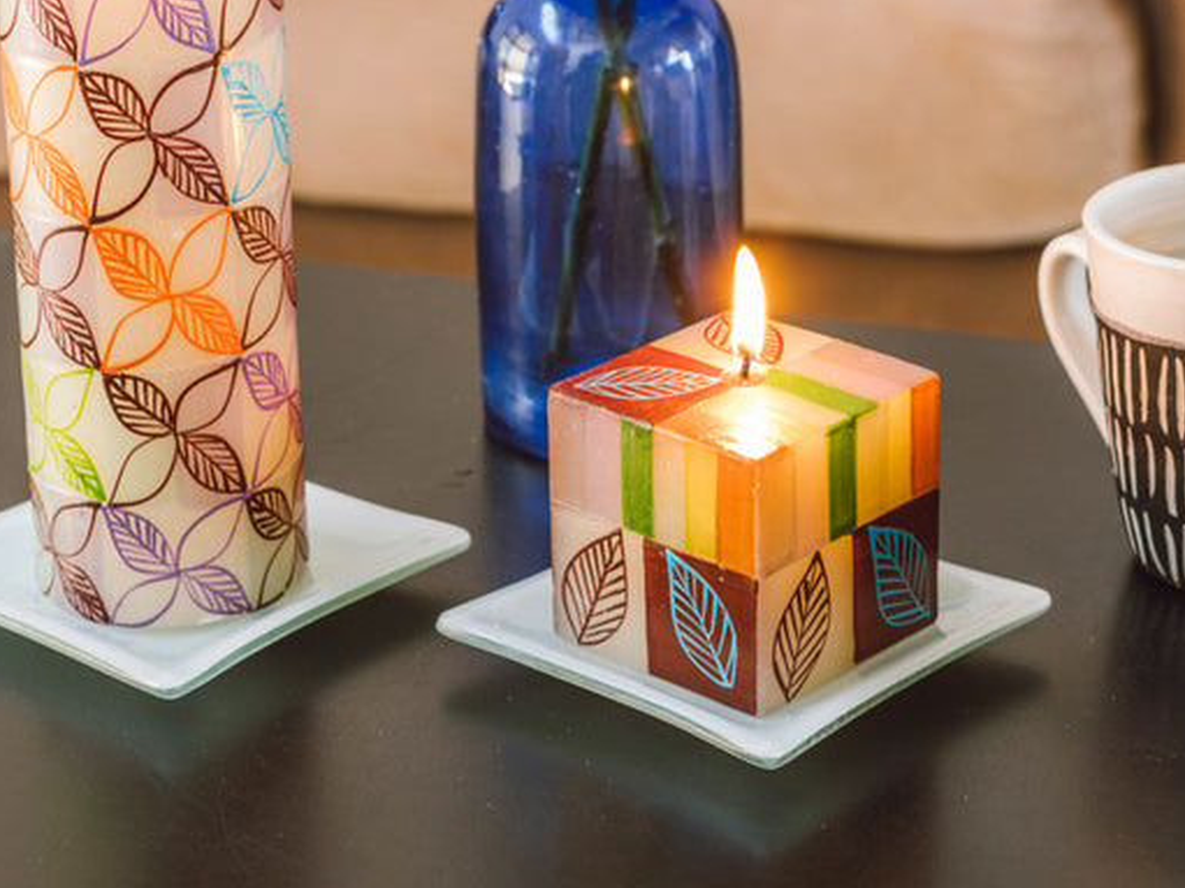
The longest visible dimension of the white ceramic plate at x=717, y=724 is 156 millimetres.
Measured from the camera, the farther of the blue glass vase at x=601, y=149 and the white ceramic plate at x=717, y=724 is the blue glass vase.
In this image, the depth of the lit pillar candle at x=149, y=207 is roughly 962 millimetres.
